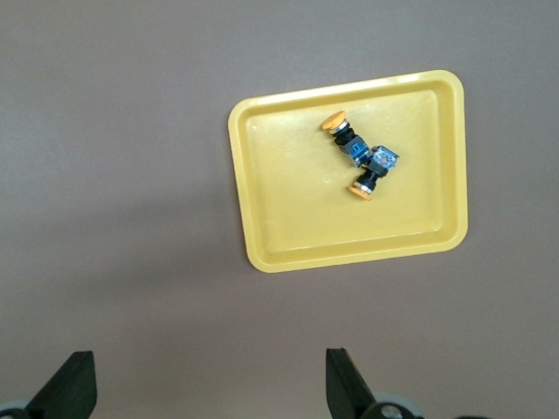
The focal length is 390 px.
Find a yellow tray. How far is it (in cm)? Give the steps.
Location: (302, 217)
Edge pixels: (238, 189), (464, 156)
Size in the image = √((464 − 238)² + (189 − 156)²) = 228 px
Physical size ≈ 33.4 cm
Depth = focal length × physical size / size in the image = 390 × 33.4 / 228 = 57.1 cm
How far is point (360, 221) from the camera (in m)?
0.614
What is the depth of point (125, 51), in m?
0.576
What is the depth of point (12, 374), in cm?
70.0
